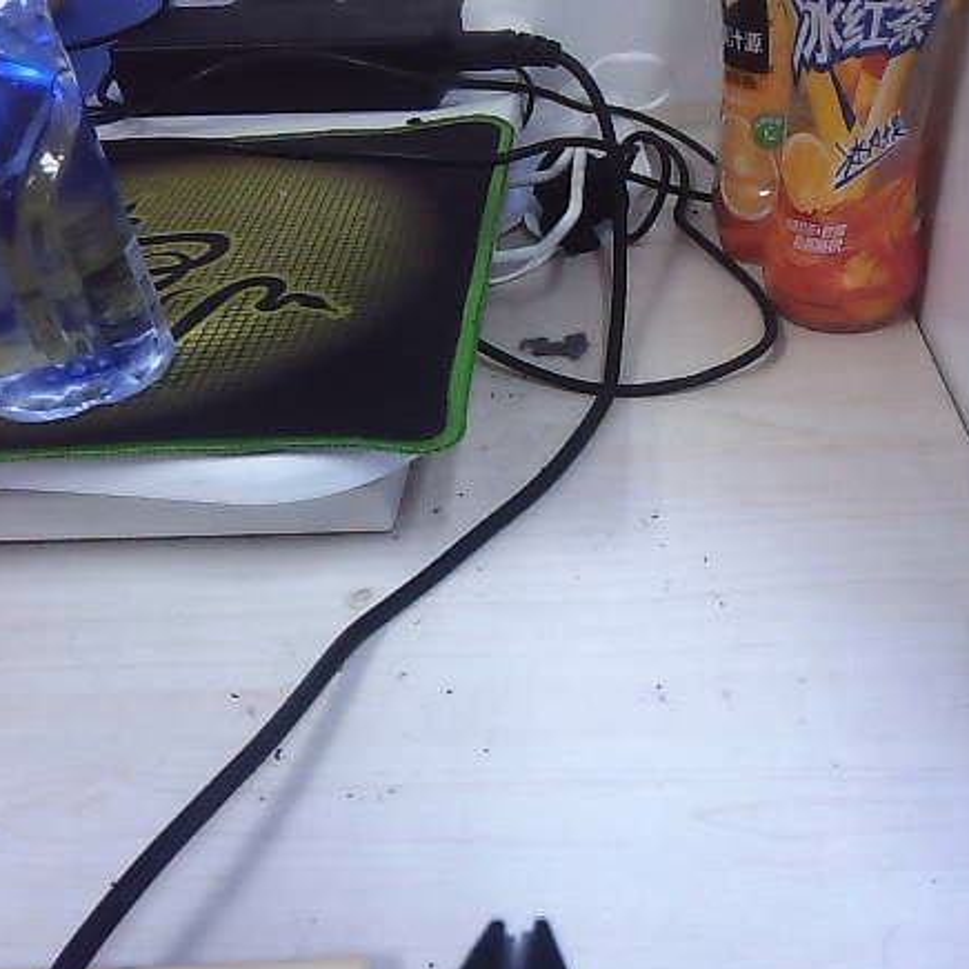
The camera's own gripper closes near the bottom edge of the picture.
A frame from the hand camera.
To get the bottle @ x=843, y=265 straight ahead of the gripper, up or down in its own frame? down
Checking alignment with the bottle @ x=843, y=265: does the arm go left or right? right
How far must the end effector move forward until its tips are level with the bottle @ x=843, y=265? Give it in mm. 352
